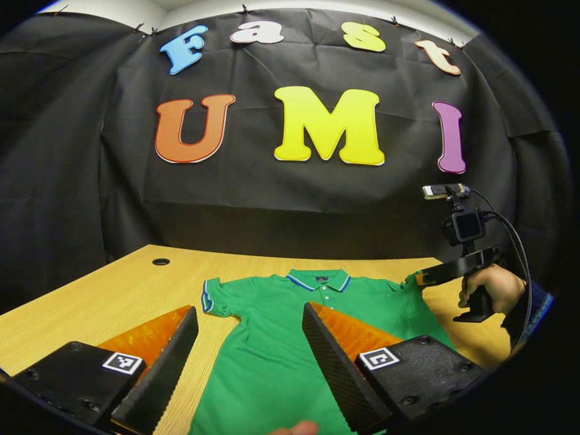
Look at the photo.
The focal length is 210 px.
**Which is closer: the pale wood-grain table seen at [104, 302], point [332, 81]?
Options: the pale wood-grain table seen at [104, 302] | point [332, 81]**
the pale wood-grain table seen at [104, 302]

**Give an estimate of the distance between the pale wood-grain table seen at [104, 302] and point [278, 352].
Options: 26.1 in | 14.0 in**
14.0 in

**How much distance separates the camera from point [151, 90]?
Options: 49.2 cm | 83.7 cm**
49.2 cm

